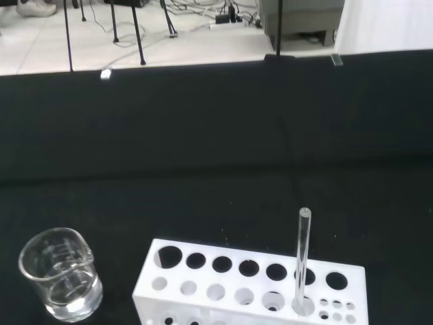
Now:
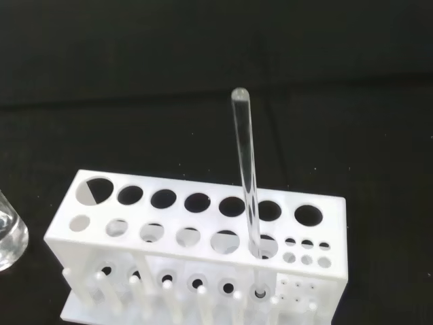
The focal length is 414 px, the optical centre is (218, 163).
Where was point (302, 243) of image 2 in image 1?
[333, 303]
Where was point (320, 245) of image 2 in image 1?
[347, 304]
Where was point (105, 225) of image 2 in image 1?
[179, 285]
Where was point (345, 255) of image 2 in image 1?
[366, 314]
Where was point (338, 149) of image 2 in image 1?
[353, 219]
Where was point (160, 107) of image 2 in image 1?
[202, 178]
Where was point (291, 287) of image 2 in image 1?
out of view
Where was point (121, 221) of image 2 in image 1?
[191, 282]
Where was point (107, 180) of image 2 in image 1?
[176, 248]
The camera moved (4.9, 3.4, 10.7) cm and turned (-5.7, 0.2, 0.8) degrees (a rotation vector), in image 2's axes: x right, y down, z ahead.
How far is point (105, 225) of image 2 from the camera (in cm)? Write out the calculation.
Match in image 1: (179, 285)
Lens distortion: small
Without the rotation = (179, 285) rotated by (5.7, -0.2, -0.8) degrees = (180, 242)
Parallax in x = 180 - 105 = 75 px
Pixels from centre = 180 - 218 = -38 px
Depth = (focal length * move right - pixels from centre * move ahead) / parallax = (414 * 4.9 - (-38) * 10.7) / 75 = (2028.6 - (-406.6)) / 75 = 2435.2 / 75 = 32.5 cm
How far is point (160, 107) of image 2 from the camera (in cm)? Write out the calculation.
Match in image 1: (202, 178)
Lens distortion: small
Without the rotation = (202, 178) rotated by (5.7, -0.2, -0.8) degrees = (200, 137)
Parallax in x = 200 - 160 = 40 px
Pixels from centre = 200 - 218 = -18 px
Depth = (focal length * move right - pixels from centre * move ahead) / parallax = (414 * 4.9 - (-18) * 10.7) / 40 = (2028.6 - (-192.6)) / 40 = 2221.2 / 40 = 55.5 cm
